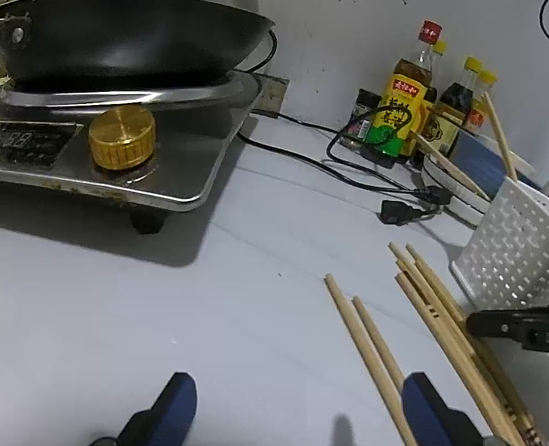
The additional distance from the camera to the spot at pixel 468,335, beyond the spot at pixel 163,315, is 3.9 centimeters.
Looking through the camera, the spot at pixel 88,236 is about 22.5 centimeters away.
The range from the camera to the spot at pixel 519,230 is 22.9 centimeters.
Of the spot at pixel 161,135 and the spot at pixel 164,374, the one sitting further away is the spot at pixel 161,135.
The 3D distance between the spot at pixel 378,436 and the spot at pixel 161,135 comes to 22.2 centimeters.
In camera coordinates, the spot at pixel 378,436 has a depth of 14.5 centimeters.
